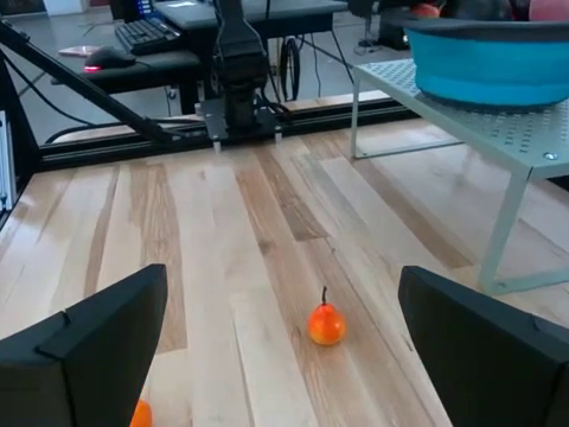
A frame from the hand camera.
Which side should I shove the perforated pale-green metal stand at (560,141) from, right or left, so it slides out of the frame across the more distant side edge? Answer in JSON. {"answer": "right"}
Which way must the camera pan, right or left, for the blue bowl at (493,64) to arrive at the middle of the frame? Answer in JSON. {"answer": "right"}
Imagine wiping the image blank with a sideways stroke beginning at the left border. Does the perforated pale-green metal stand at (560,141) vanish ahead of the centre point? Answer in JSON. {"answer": "no"}
